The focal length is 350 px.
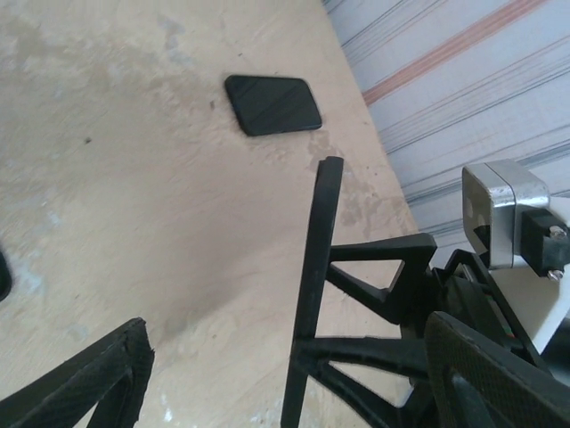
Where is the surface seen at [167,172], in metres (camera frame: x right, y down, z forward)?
(-0.101, -0.035, 0.307)

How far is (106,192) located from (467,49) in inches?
23.61

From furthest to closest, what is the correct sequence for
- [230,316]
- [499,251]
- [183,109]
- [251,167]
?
[251,167]
[183,109]
[230,316]
[499,251]

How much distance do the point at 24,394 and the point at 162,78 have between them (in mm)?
324

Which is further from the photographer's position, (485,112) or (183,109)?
(485,112)

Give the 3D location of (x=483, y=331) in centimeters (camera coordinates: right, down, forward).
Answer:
(9.0, 5.3, 15.3)

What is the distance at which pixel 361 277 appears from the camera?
0.465 meters

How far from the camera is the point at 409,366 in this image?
5.48 inches

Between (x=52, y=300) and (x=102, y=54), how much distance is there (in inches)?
8.12

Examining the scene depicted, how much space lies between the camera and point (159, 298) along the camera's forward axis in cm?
26.9

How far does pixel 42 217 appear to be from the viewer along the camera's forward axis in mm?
230

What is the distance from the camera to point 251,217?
1.184 ft

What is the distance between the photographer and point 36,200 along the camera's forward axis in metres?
0.231

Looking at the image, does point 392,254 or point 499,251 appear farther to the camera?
point 392,254

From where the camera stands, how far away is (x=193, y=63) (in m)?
0.368

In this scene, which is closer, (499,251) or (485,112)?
(499,251)

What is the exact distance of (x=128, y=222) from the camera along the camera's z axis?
270mm

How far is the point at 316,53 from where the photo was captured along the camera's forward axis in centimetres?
56.2

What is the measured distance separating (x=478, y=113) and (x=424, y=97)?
0.097 metres

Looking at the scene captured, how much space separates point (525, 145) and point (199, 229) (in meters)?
0.547

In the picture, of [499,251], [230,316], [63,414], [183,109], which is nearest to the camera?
[63,414]

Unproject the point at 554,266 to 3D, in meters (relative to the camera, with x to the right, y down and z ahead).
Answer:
(0.106, 0.021, 0.133)
